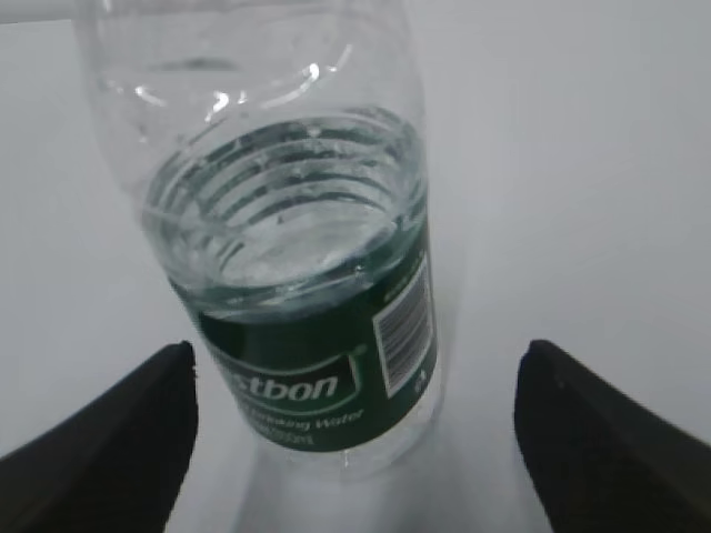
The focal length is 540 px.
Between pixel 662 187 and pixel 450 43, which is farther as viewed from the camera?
pixel 450 43

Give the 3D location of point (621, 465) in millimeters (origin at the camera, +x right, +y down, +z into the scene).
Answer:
(37, 31, 78)

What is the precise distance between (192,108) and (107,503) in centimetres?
28.0

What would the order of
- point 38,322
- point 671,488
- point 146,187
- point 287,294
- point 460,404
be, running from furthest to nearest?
1. point 146,187
2. point 38,322
3. point 460,404
4. point 287,294
5. point 671,488

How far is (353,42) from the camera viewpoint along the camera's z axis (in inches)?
14.06

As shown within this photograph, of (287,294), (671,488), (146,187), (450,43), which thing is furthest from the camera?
(450,43)

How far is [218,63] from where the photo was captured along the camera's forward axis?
0.364m

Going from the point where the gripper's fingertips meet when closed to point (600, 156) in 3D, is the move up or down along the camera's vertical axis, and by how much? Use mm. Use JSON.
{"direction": "up", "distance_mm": 65}

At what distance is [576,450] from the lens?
0.093 metres

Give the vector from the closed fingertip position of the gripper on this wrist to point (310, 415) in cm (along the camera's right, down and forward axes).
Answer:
(-1.0, 1.3, 0.4)

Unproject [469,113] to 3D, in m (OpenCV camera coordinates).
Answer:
(0.056, -0.067, 0.277)

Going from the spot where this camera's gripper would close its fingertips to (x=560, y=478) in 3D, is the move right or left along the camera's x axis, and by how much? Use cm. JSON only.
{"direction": "right", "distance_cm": 3.8}

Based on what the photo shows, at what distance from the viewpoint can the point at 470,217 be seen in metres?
0.223

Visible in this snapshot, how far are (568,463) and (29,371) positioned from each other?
187mm

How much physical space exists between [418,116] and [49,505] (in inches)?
9.78

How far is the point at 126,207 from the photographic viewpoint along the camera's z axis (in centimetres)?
26.3

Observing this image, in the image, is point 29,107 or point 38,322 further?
point 29,107

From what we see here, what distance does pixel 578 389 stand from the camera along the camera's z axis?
9.3 centimetres

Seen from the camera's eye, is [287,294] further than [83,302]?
No

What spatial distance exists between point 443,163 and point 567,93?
0.263ft

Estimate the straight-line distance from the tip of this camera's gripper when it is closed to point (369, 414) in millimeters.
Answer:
18

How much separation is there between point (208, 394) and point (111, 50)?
0.324 metres

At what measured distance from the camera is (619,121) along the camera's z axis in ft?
0.830

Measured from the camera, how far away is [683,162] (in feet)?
0.742

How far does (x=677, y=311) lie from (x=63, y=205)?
0.880 ft

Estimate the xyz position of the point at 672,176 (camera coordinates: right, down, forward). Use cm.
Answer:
(12.7, -2.8, 22.2)

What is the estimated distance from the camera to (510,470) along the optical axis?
0.486 feet
